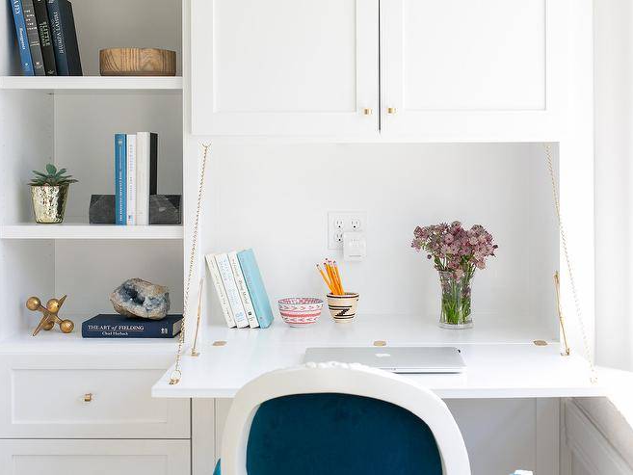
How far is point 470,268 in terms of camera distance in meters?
2.07

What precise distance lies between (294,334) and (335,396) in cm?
88

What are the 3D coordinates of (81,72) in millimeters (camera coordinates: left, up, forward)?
(657, 460, 2060)

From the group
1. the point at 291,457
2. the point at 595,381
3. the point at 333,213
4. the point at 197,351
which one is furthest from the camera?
the point at 333,213

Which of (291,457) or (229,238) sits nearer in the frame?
(291,457)

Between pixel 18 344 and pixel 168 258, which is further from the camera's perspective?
pixel 168 258

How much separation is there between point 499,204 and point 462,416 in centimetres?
65

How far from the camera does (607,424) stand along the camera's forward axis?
1.62 meters

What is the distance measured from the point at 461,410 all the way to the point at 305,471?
3.06 ft

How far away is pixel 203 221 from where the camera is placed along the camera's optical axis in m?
2.01

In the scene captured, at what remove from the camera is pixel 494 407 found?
79.2 inches

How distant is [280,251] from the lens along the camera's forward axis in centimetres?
226

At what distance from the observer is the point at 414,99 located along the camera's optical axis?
6.08 ft

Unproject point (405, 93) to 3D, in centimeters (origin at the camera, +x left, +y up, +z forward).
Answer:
(-22, 36, 185)

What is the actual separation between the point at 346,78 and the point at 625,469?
1.10 meters

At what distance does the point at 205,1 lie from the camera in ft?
6.09

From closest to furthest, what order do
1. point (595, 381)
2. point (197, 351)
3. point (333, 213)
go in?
point (595, 381)
point (197, 351)
point (333, 213)

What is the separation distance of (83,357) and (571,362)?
1204 mm

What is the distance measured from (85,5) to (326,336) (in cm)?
123

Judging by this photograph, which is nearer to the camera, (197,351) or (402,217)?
(197,351)

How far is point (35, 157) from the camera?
2112 mm

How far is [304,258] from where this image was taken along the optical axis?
2262 mm

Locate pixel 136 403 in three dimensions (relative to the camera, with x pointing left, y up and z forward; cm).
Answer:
(46, -42, 188)
